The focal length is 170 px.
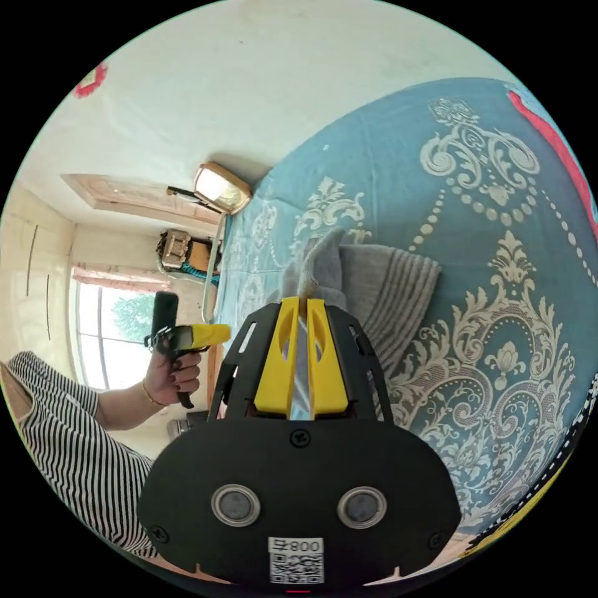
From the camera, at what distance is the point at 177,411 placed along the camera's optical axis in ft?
9.01

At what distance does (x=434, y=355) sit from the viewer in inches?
7.95

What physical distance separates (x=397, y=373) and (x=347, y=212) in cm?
34.6

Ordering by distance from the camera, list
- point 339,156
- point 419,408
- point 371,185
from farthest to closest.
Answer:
point 339,156 > point 371,185 > point 419,408

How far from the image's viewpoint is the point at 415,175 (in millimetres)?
232

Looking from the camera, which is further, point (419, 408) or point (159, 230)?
point (159, 230)

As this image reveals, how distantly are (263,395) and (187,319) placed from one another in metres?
3.54

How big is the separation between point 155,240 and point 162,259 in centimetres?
93.9

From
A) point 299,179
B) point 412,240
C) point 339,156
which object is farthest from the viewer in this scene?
point 299,179

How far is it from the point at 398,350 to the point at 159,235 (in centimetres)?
339.9

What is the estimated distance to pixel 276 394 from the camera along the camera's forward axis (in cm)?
6.2

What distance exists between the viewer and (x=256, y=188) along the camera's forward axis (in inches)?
33.79

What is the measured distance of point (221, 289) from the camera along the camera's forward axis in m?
1.12

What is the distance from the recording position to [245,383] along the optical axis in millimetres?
64

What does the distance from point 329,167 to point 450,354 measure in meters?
0.54

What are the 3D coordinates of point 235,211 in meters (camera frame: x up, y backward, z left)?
(0.628, -1.062, 0.460)

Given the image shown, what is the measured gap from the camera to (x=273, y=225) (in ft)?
2.07

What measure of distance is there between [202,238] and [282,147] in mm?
2172

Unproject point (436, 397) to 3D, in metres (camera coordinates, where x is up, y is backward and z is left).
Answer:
(-0.139, -0.185, -0.197)

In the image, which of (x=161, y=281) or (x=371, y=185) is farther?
(x=161, y=281)

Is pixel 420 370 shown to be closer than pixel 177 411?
Yes

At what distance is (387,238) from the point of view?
0.934ft

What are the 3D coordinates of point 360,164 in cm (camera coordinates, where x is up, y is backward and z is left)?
(33.6, -33.1, -14.5)
